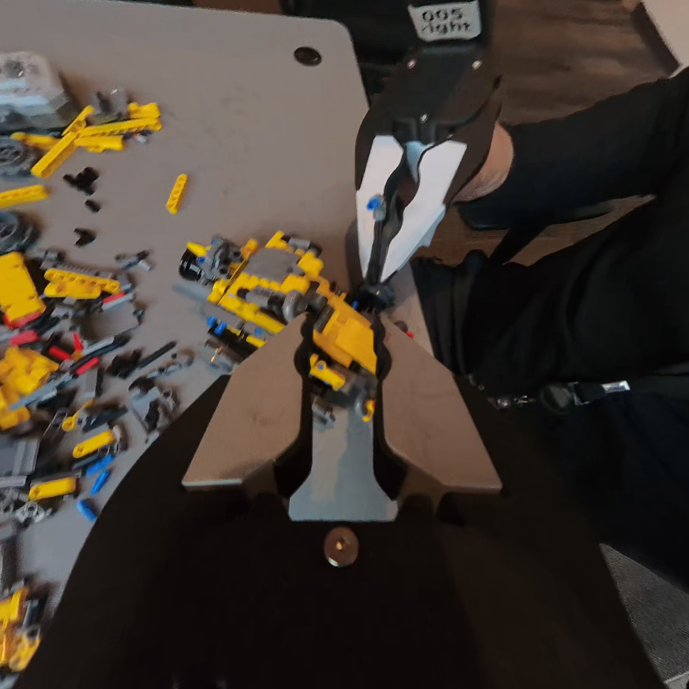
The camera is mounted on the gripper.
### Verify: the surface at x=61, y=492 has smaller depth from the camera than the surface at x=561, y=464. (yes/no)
Yes.

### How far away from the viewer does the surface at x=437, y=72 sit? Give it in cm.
19.5 cm.

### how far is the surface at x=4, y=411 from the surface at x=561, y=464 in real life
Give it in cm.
45.9 cm.

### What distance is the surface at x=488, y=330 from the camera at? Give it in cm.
33.5 cm.

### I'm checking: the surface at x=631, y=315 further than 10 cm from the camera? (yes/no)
Yes.

